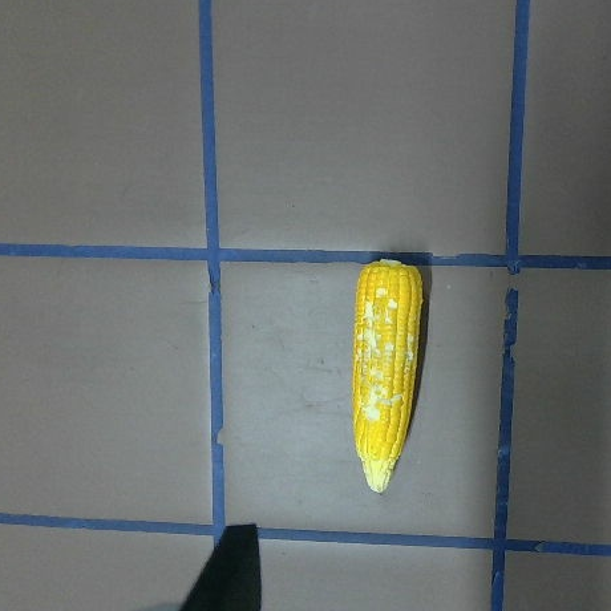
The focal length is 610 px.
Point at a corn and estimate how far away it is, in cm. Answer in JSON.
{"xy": [388, 296], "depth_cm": 44.4}
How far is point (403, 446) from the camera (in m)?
0.514
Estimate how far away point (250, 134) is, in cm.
48.1
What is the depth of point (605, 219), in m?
0.474
